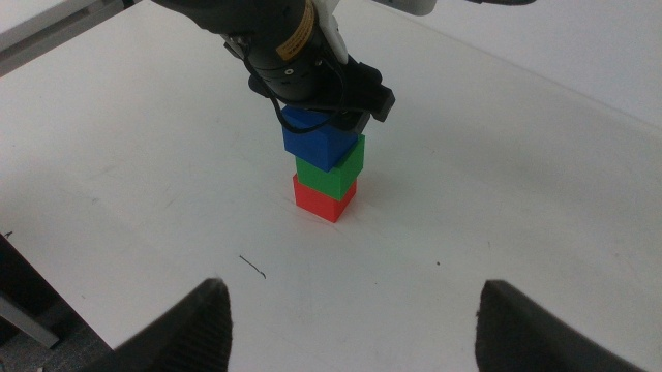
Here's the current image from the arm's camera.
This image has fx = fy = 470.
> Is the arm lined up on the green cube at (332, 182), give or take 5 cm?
No
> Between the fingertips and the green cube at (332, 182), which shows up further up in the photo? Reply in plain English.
The green cube at (332, 182) is further up in the photo.
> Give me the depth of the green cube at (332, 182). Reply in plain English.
Depth: 45 cm.
